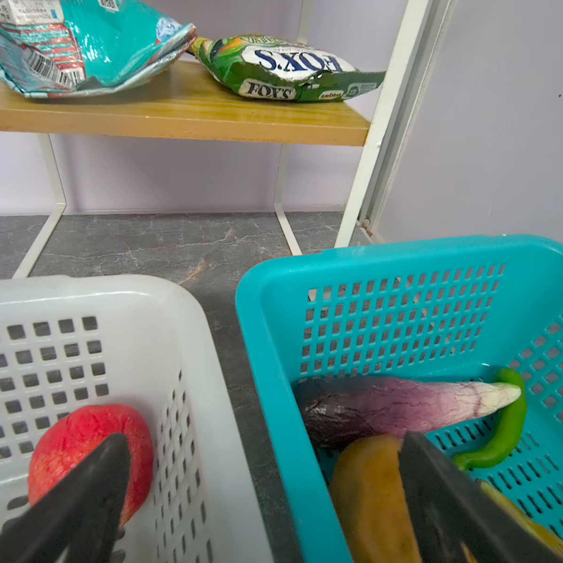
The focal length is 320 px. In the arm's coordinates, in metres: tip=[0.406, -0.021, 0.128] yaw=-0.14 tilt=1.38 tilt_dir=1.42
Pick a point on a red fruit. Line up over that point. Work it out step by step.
Red fruit: pixel (81, 439)
Spot straight below the gripper: (257, 473)
Error right in the picture: about -0.083 m
Error up in the picture: about 0.031 m
Picture right, in the arm's axes = (cos(yaw), sin(yaw)) = (cos(-0.14), sin(-0.14)) = (0.990, -0.140)
Picture up, in the arm's axes = (-sin(yaw), cos(yaw)) = (0.140, 0.990)
Move = error right * picture right + error up * picture up = -0.083 * (0.990, -0.140) + 0.031 * (0.140, 0.990) = (-0.078, 0.042) m
Target = tip + move = (0.406, -0.021) + (-0.078, 0.042) = (0.328, 0.021) m
Length of the move = sqrt((-0.078)^2 + 0.042^2) = 0.089 m
Lined up to begin with (within 0.02 m)? 0.089 >= 0.02, so no
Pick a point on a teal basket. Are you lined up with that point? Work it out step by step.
Teal basket: pixel (393, 254)
Spot straight below the gripper: (257, 473)
Error right in the picture: about 0.087 m
Error up in the picture: about 0.124 m
Picture right, in the arm's axes = (cos(yaw), sin(yaw)) = (cos(-0.14), sin(-0.14)) = (0.990, -0.140)
Picture up, in the arm's axes = (-sin(yaw), cos(yaw)) = (0.140, 0.990)
Move = error right * picture right + error up * picture up = 0.087 * (0.990, -0.140) + 0.124 * (0.140, 0.990) = (0.103, 0.111) m
Target = tip + move = (0.406, -0.021) + (0.103, 0.111) = (0.509, 0.090) m
Length of the move = sqrt(0.103^2 + 0.111^2) = 0.151 m
Lined up (within 0.02 m)? 0.151 >= 0.02, so no
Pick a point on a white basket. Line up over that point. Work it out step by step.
White basket: pixel (4, 297)
Spot straight below the gripper: (257, 473)
Error right in the picture: about -0.118 m
Error up in the picture: about 0.065 m
Picture right, in the arm's axes = (cos(yaw), sin(yaw)) = (cos(-0.14), sin(-0.14)) = (0.990, -0.140)
Picture up, in the arm's axes = (-sin(yaw), cos(yaw)) = (0.140, 0.990)
Move = error right * picture right + error up * picture up = -0.118 * (0.990, -0.140) + 0.065 * (0.140, 0.990) = (-0.108, 0.081) m
Target = tip + move = (0.406, -0.021) + (-0.108, 0.081) = (0.298, 0.060) m
Length of the move = sqrt((-0.108)^2 + 0.081^2) = 0.135 m
Lined up to begin with (within 0.02 m)? 0.135 >= 0.02, so no
